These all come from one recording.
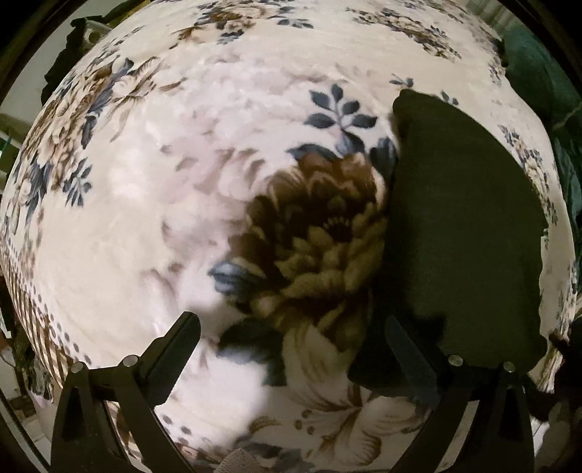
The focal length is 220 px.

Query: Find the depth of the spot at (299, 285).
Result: 150 millimeters
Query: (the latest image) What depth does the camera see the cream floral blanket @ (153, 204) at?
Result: 156 millimeters
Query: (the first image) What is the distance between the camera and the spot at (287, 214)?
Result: 157 millimeters
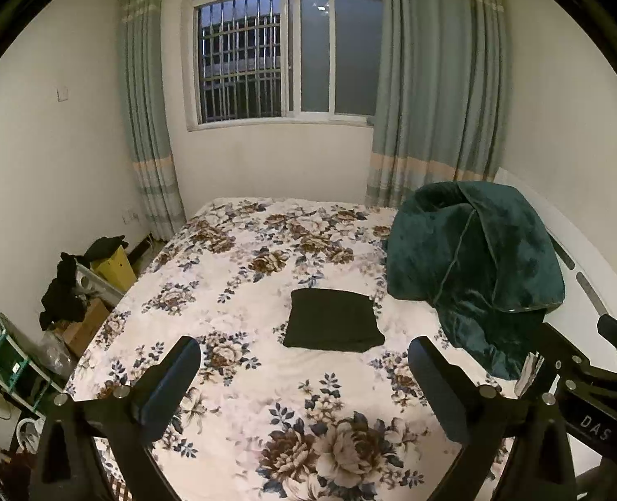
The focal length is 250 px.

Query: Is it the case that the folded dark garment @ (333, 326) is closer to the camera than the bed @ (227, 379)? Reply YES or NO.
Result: NO
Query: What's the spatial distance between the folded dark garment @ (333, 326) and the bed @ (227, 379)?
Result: 390 millimeters
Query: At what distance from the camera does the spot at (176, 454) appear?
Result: 431 millimeters
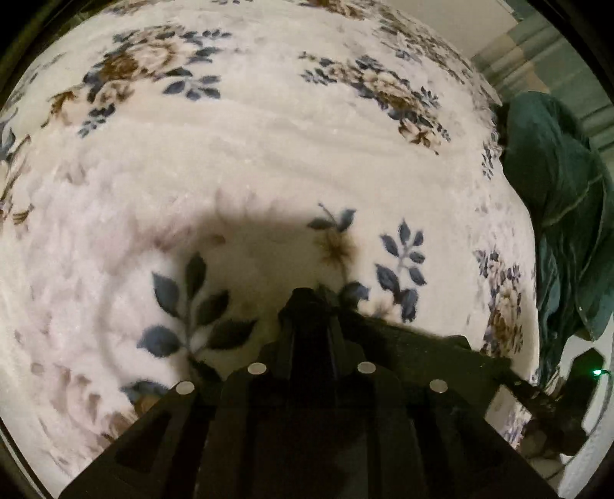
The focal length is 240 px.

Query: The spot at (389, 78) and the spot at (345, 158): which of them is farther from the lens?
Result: the spot at (389, 78)
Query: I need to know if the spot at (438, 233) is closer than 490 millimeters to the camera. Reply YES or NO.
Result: YES
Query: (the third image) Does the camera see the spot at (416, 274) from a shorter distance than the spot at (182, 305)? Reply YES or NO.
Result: NO
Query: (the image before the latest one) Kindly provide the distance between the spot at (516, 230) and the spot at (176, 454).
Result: 1380 millimeters
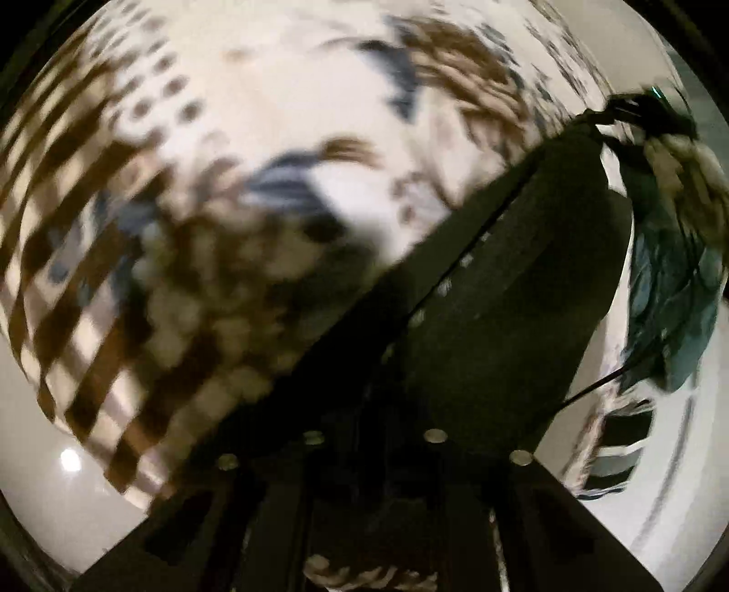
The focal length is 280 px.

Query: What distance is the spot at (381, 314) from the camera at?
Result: 113 millimeters
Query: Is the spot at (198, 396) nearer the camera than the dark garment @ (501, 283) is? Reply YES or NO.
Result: YES
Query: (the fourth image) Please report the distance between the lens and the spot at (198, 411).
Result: 82 millimeters
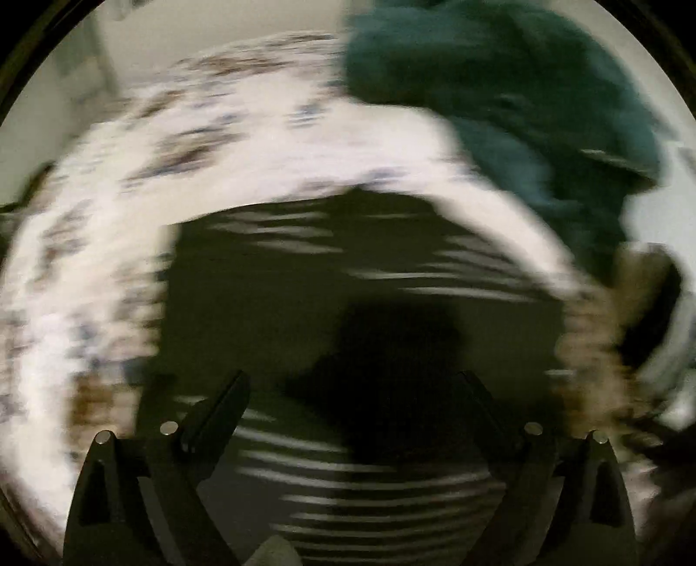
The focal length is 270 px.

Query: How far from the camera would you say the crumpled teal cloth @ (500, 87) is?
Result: 356 millimeters
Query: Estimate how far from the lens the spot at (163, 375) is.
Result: 247 millimeters
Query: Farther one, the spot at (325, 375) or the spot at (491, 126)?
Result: the spot at (491, 126)
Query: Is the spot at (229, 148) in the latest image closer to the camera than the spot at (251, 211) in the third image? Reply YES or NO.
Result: NO
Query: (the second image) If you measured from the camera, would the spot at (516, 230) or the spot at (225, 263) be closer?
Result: the spot at (516, 230)
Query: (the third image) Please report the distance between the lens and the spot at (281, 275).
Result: 161 millimeters
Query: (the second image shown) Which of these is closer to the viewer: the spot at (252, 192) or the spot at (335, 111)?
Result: the spot at (335, 111)
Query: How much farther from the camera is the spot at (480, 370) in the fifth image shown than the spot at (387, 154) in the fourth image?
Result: 161 millimeters
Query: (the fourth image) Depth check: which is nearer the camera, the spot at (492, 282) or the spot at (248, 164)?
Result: the spot at (248, 164)
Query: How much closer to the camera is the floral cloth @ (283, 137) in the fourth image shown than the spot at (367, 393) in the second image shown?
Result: 553 millimeters
